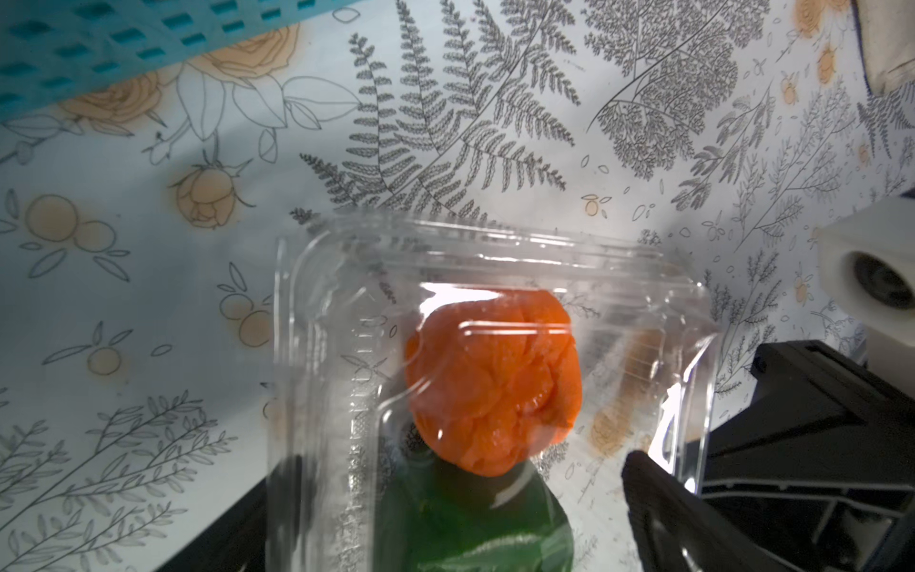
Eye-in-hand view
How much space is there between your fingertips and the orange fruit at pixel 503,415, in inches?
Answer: 0.7 inches
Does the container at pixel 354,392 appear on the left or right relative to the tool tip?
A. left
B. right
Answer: A
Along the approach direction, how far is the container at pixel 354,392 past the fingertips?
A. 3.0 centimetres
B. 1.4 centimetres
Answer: A
